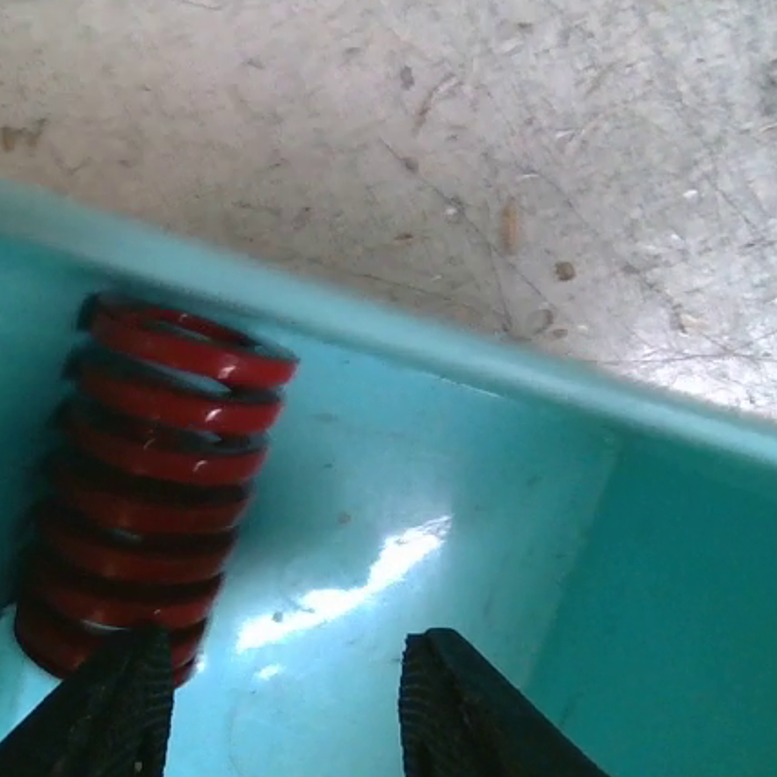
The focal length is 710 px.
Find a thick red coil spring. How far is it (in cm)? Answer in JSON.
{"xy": [177, 401], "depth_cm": 9.4}
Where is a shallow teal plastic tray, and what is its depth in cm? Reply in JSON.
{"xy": [646, 552], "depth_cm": 11.9}
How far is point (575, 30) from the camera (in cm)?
11.2
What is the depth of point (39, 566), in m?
0.099
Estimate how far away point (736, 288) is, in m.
0.123
